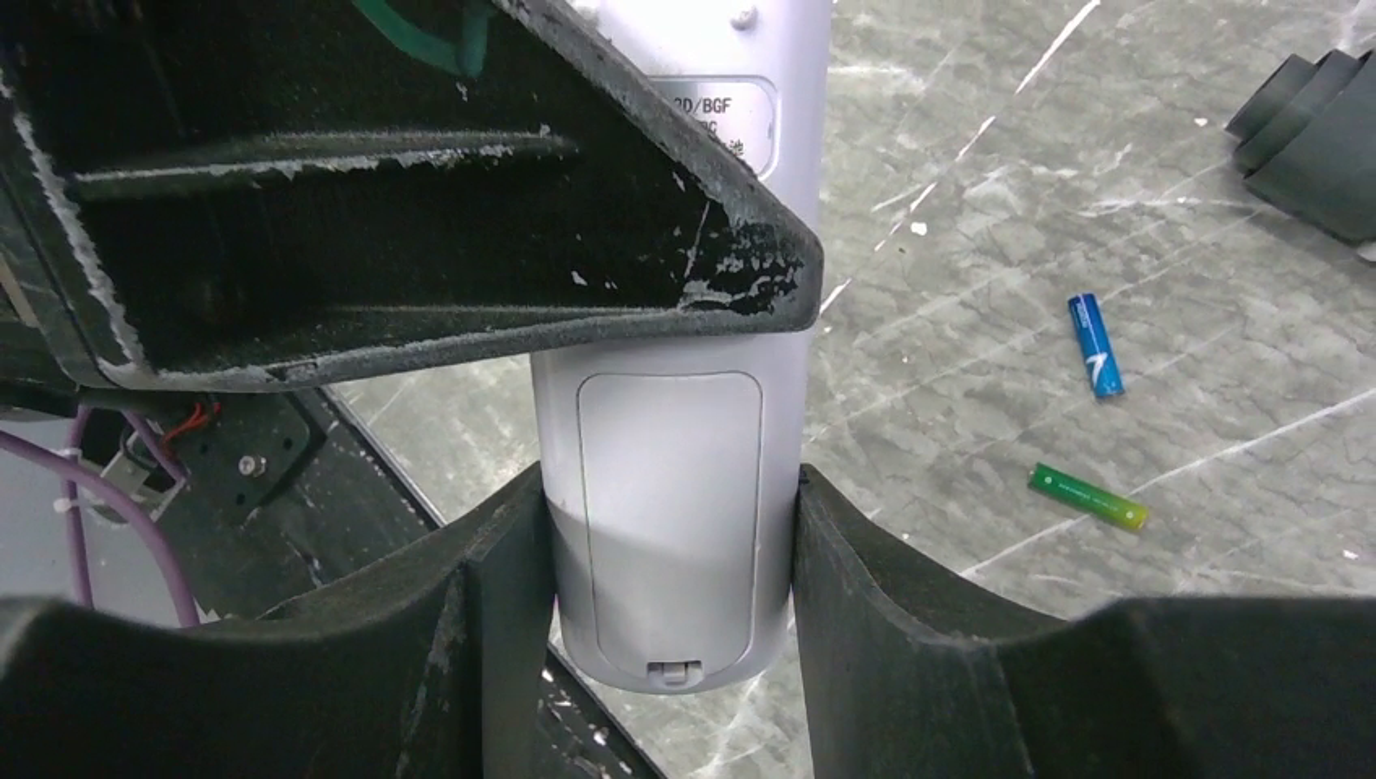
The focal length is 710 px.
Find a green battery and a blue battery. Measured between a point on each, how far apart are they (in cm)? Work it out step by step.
Green battery: pixel (1076, 494), depth: about 27.3 cm
Blue battery: pixel (1100, 365), depth: about 27.9 cm
Difference in the image plane: about 5.2 cm
Depth difference = 27.9 - 27.3 = 0.6 cm
Distance = sqrt(difference in the image plane^2 + depth difference^2) = sqrt(5.2^2 + 0.6^2) = 5.2 cm
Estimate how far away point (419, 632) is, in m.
0.069
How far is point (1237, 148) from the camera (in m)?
0.288
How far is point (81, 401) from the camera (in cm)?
33.5
